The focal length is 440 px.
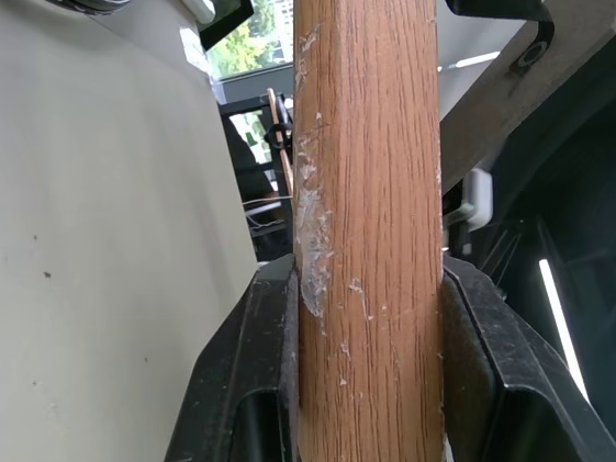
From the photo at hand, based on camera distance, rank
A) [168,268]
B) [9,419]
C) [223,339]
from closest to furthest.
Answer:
[223,339] < [9,419] < [168,268]

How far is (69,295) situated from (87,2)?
21.8cm

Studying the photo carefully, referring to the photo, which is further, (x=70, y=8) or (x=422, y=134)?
(x=70, y=8)

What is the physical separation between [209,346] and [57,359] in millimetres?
207

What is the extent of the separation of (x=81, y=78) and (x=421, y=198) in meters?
0.327

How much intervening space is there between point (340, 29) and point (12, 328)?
0.696ft

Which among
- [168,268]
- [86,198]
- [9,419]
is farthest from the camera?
[168,268]

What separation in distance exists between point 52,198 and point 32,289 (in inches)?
2.40

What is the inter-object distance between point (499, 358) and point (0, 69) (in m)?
0.292

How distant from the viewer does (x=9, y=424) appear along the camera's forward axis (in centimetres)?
19.3

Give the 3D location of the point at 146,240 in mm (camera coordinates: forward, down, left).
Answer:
(363, 8, 134)

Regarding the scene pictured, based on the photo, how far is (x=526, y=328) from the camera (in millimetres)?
68

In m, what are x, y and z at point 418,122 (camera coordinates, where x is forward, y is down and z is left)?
(0.085, -0.021, -0.022)

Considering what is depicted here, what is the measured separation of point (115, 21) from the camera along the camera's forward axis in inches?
16.22

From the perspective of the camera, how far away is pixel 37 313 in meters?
0.228

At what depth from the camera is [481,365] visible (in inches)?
2.44

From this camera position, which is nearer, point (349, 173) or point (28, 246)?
point (349, 173)

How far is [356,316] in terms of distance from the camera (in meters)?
0.076

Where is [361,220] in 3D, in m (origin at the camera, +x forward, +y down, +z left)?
(0.079, -0.002, -0.010)

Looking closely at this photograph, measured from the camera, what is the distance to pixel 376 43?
86 millimetres

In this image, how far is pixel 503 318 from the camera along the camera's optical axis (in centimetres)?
7.0

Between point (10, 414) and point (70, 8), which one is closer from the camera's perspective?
point (10, 414)

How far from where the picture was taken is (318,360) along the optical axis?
0.257ft
